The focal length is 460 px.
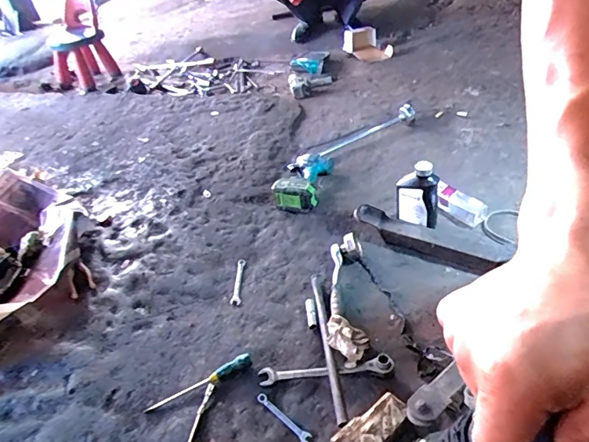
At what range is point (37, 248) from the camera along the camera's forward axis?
135.9cm

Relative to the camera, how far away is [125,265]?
51.40 inches

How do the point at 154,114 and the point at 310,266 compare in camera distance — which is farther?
the point at 154,114

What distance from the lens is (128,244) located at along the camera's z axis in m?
1.37

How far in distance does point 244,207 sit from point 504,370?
1360 millimetres

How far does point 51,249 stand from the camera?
132.1 cm

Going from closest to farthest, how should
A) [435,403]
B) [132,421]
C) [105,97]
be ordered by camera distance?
[435,403], [132,421], [105,97]

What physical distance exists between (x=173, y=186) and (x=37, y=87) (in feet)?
4.15

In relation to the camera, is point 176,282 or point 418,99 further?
point 418,99

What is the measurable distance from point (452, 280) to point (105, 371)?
871 millimetres

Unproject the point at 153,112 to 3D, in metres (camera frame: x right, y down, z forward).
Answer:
(-0.640, -0.491, 2.101)

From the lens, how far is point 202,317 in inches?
45.90

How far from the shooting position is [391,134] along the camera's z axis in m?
1.83

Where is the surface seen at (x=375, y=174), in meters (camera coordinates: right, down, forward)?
(0.286, -0.164, 1.637)

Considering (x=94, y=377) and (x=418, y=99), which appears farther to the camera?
(x=418, y=99)

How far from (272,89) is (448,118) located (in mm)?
873

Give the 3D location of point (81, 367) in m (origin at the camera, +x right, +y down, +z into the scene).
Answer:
(-0.480, 0.330, 1.047)

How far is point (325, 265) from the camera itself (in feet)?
4.21

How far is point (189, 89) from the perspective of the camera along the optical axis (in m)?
2.41

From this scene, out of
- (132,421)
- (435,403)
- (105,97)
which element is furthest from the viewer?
(105,97)

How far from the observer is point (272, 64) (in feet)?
8.55

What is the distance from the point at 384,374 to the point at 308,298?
0.907ft

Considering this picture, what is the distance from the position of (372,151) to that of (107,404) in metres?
1.22
